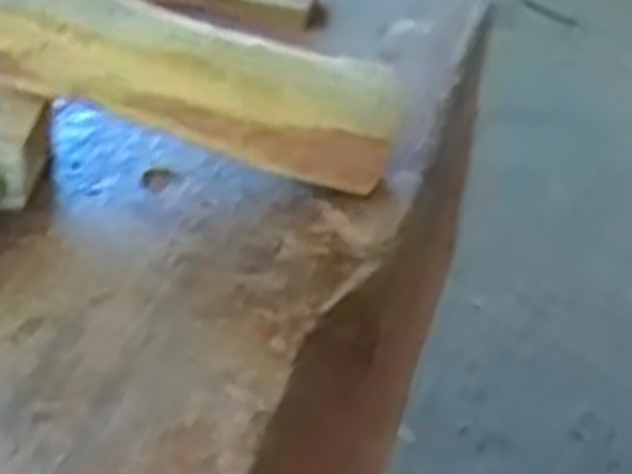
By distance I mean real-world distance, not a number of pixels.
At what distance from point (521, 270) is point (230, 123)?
1.128 m

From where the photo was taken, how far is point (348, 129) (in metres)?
0.562

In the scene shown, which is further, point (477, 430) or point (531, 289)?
point (531, 289)

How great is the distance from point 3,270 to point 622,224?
139.4 centimetres

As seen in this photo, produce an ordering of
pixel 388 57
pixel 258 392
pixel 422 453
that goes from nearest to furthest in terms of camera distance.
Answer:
pixel 258 392
pixel 388 57
pixel 422 453

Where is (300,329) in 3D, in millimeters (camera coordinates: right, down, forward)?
(-6, 35, 520)

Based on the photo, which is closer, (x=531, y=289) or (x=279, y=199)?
(x=279, y=199)

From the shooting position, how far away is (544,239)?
172.2 centimetres

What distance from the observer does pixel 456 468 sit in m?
1.415

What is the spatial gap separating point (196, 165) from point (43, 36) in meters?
0.090

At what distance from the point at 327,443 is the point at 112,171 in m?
0.158

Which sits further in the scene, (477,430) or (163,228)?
(477,430)

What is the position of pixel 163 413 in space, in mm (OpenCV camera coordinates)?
(-53, 62, 477)

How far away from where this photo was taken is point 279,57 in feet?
1.873

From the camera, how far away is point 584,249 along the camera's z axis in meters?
1.741

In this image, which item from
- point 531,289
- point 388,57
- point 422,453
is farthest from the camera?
point 531,289

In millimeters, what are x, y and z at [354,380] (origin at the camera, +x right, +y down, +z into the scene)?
(15, 56, 542)

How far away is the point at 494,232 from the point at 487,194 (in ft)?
0.220

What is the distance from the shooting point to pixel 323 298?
1.756ft

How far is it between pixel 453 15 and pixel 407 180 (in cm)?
13.8

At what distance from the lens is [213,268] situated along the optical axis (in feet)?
1.784

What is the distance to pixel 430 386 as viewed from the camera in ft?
4.911

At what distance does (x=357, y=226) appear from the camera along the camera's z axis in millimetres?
576
